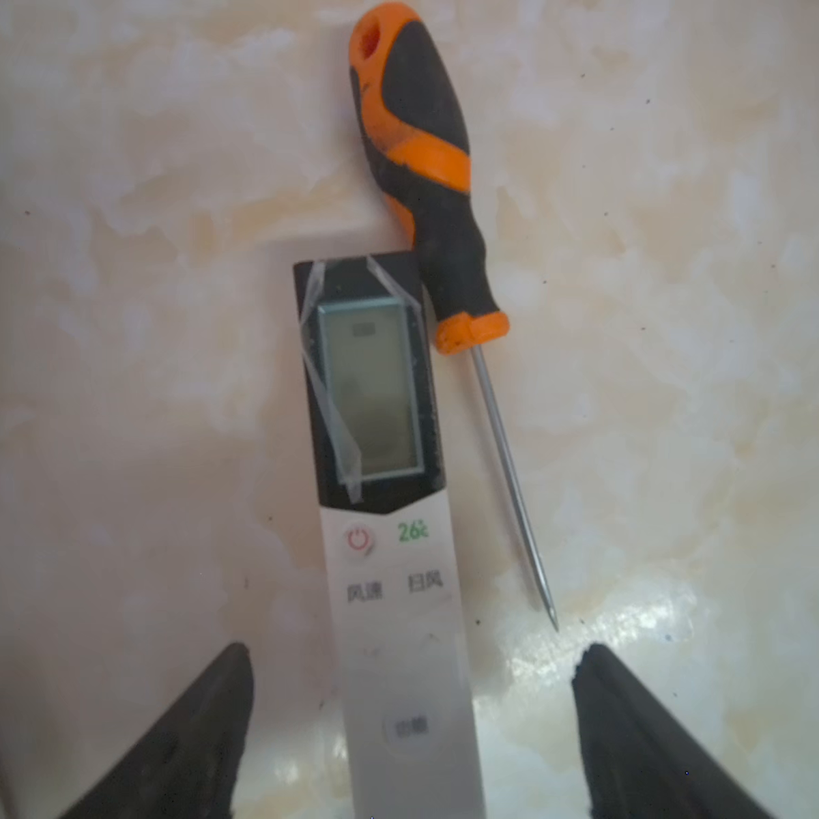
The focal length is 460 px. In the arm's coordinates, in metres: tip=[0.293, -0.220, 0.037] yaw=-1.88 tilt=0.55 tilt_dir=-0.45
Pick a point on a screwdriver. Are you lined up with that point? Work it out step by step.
Screwdriver: pixel (409, 112)
Where the gripper would land: (404, 656)
Gap right in the image ≈ 0.001 m
Gap up in the image ≈ 0.117 m
Image right, in the arm's axes = (cos(yaw), sin(yaw)) = (cos(-1.88), sin(-1.88)) = (-0.304, -0.953)
Image up, in the arm's axes = (-sin(yaw), cos(yaw)) = (0.953, -0.304)
Move = gap right × image right + gap up × image up = 0.001 × (-0.304, -0.953) + 0.117 × (0.953, -0.304) = (0.111, -0.037) m
Goal = tip + move = (0.293, -0.220) + (0.111, -0.037) = (0.404, -0.257) m
Length of the move = √(0.111² + (-0.037)²) = 0.117 m
Lined up (within 0.02 m)? 0.117 ≥ 0.02, so no
